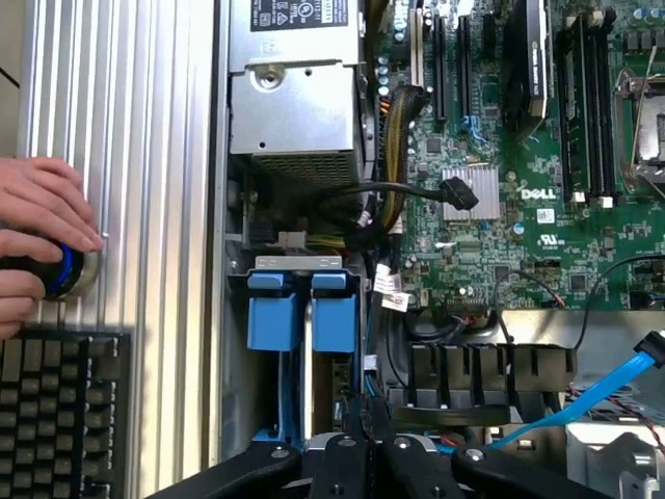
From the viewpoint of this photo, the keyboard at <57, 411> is 34.6 centimeters away.
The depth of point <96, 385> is 35.1 centimeters.
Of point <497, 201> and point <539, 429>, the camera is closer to point <539, 429>.
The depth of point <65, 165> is 37.3 centimeters.
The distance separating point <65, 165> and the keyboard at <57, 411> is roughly 21.8 centimeters.
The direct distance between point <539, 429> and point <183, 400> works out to 29.4 centimeters.
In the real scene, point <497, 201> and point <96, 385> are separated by 37.0 centimeters, point to point.
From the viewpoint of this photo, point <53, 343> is 35.1 centimeters away.
